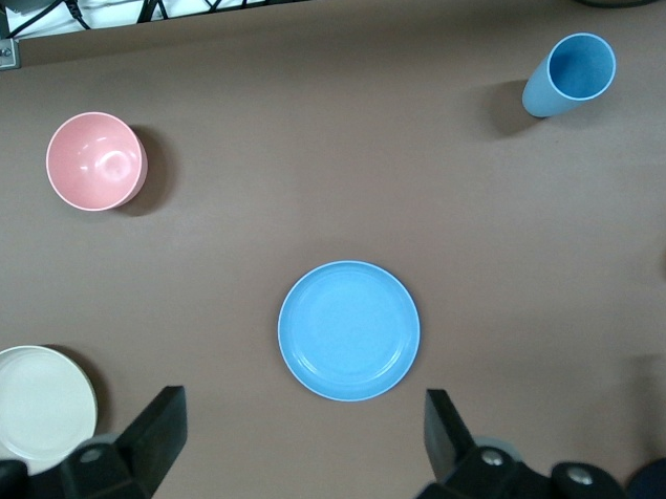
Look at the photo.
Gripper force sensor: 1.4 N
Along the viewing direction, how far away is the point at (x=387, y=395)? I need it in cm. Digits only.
58.8

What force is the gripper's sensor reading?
1.4 N

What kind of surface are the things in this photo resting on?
They are on a plain, flat greyish-brown surface.

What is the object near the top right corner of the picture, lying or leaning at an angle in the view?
It is a light blue cup.

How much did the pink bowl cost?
Can't tell from the photo.

